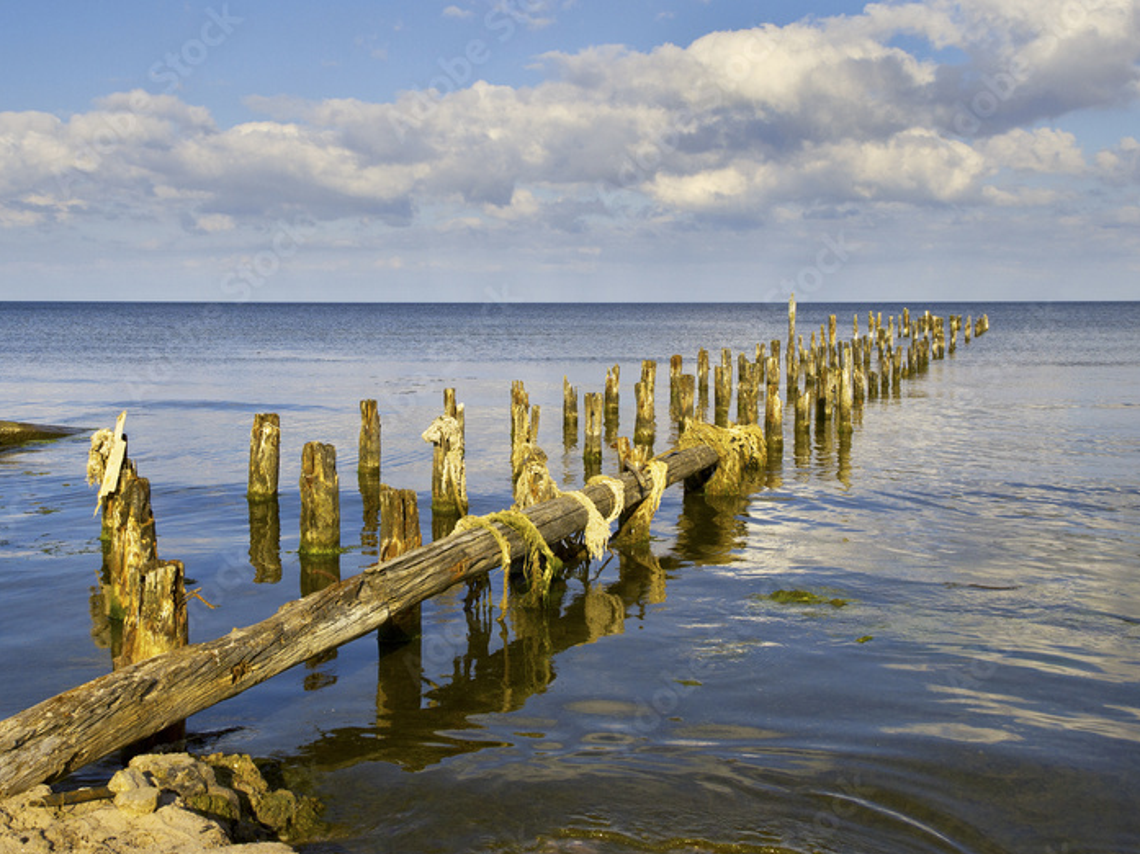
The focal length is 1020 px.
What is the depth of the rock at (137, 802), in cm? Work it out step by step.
Opposite edges: (113, 803), (161, 793)
Actual size ≈ 23.5 cm
Apparent size = √((161 - 113)² + (803 - 793)²) = 49 px
Depth = focal length × actual size / apparent size = 1020 × 23.5 / 49 = 489.2 cm
